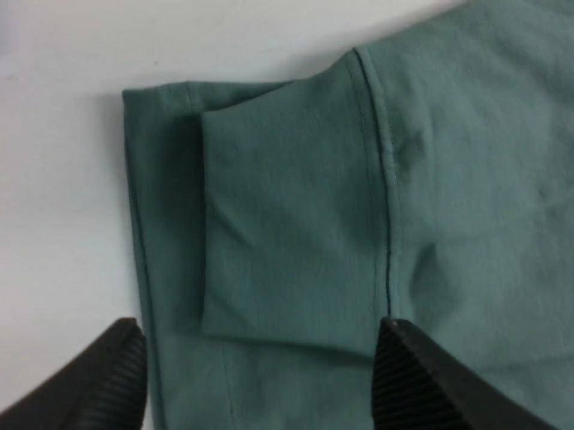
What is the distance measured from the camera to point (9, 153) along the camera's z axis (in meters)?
0.170

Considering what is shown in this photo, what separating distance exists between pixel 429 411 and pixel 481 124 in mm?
123

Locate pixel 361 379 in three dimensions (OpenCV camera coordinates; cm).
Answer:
(2.3, 5.2, 17.2)

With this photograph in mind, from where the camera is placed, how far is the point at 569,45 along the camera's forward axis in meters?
0.204

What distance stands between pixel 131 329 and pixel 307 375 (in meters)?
0.080

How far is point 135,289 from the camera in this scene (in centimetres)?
16.9

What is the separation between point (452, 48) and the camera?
192 millimetres

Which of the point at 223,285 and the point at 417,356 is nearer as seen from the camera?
the point at 417,356

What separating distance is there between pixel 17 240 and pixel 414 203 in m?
0.125

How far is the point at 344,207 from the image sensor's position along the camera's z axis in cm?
16.4

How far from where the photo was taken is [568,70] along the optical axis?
202mm

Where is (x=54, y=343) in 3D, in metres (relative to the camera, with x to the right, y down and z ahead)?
(-0.072, 0.040, 0.163)

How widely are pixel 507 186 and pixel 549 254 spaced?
26 millimetres

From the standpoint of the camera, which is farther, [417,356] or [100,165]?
[100,165]

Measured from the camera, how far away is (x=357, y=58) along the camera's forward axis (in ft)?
0.592

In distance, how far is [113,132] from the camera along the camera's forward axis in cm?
17.6

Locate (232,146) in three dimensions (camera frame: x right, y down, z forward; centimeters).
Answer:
(-1.7, -2.2, 17.2)

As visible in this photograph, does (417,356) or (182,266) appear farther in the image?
(182,266)

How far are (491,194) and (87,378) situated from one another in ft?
0.469

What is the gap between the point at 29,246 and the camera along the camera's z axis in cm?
16.6

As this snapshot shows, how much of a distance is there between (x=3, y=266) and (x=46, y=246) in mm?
14
